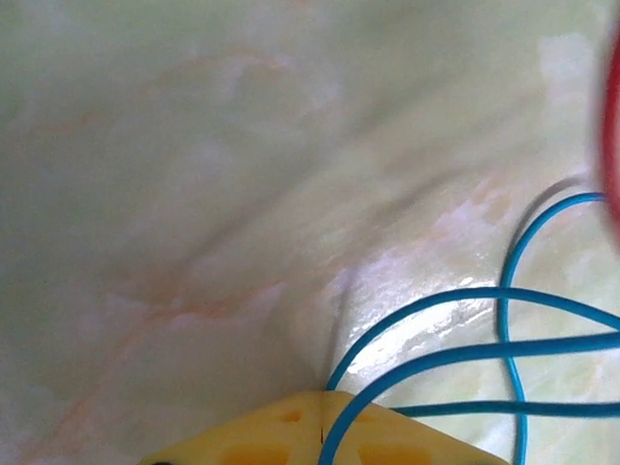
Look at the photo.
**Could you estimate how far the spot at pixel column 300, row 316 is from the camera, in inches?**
Approximately 3.5 in

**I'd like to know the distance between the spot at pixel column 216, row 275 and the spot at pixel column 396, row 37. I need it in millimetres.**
Approximately 53 mm

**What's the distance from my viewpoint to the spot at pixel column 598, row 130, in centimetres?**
Approximately 10.0 cm

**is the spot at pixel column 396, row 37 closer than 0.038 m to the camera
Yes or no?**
No

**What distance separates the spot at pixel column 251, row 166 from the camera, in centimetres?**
Approximately 8.2 cm

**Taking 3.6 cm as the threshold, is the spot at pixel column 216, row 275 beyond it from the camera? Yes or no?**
Yes

